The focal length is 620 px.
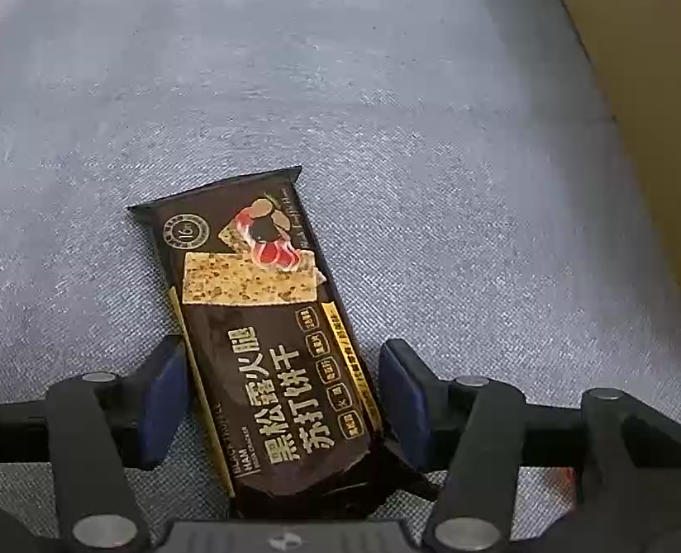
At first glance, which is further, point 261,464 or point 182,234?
point 182,234

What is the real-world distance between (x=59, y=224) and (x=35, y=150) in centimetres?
3.9

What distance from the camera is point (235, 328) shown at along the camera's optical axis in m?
0.149

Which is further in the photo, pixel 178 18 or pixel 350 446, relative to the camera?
pixel 178 18

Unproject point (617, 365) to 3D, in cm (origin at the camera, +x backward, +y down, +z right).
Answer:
(-17.7, 2.9, 8.6)

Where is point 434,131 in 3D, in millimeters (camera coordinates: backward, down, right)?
(-224, -53, 35)

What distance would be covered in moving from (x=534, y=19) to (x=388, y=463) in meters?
0.232

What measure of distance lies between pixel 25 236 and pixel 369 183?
0.390 ft

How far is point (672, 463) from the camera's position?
0.078 metres

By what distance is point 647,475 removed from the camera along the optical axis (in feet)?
0.235

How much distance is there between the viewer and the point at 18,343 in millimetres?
168

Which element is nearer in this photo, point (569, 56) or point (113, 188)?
point (113, 188)

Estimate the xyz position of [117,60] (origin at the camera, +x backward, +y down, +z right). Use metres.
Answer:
(-0.235, -0.090, -0.093)

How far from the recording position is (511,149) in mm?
223

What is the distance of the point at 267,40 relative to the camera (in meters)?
0.247

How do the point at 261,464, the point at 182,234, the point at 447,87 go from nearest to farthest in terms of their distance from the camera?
1. the point at 261,464
2. the point at 182,234
3. the point at 447,87

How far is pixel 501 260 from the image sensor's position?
0.195m

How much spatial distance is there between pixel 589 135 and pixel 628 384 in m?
0.107

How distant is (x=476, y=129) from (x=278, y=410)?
0.140 m

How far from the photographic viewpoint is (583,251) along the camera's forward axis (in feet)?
0.656

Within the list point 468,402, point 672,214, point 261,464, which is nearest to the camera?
point 468,402

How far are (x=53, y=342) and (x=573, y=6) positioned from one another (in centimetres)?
27.7

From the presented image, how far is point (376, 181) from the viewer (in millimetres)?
209
